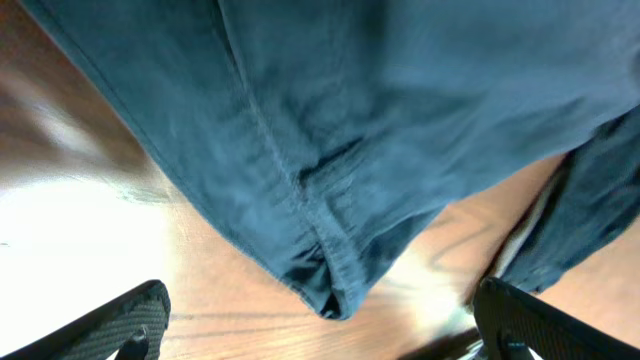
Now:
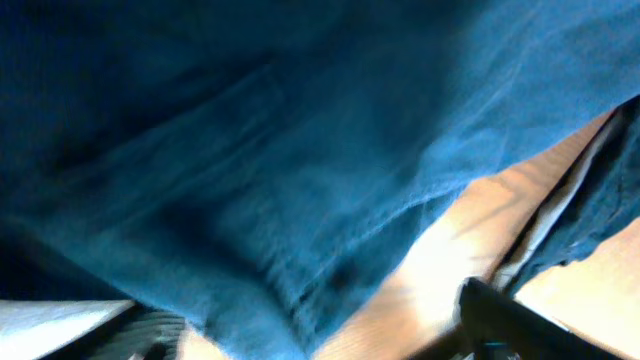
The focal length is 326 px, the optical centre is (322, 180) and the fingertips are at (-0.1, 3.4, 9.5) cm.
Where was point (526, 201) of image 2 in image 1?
[495, 231]
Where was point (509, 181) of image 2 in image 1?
[480, 214]
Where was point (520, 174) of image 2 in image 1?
[489, 209]
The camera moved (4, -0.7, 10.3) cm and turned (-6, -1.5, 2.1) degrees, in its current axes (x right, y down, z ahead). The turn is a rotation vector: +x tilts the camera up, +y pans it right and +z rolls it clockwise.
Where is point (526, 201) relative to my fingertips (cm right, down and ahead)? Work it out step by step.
In image 1: (495, 231)
Lens distortion: small, but the point shifts too little to triangulate reliably
Estimated depth ≈ 28.7 cm
Right of the camera ≈ 18.2 cm
Down from the camera ≈ 1.8 cm
From the fingertips = (right, down, depth) - fingertips = (18.2, 1.8, 28.7) - (-0.1, 3.4, 9.5) = (18.3, -1.6, 19.2) cm
Between the fingers? no
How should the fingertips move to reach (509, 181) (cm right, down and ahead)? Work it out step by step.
In image 1: (480, 214)
Lens distortion: small
Corrected for the turn = (480, 214) rotated by (6, 1.5, -2.1) degrees = (490, 174)
Shift in x = 490 - 509 = -19 px
Pixels from centre = 490 - 322 = 168 px
Depth = (focal length * move right - pixels from centre * move ahead) / shift = (326 * 4 - 168 * 10.3) / (-19) = (1304 - 1730.4) / (-19) = -426.4 / (-19) = 22.4 cm
Right of the camera ≈ 13.0 cm
Down from the camera ≈ 0.0 cm
From the fingertips = (right, down, depth) - fingertips = (13.0, 0.0, 22.4) - (-0.1, 3.4, 9.5) = (13.1, -3.4, 12.9) cm
Between the fingers? no
